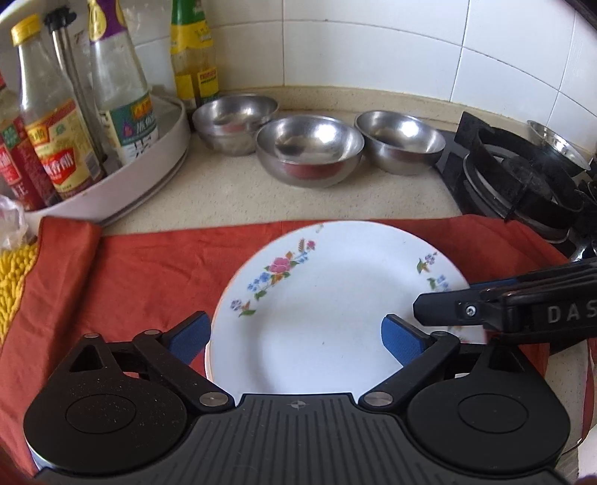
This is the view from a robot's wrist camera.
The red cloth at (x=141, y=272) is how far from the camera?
The red cloth at (x=141, y=272) sits about 22.9 cm away.
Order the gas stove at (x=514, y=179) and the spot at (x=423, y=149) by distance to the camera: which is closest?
It looks like the gas stove at (x=514, y=179) is nearer.
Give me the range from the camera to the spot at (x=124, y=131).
Roughly 23.2 cm from the viewpoint.
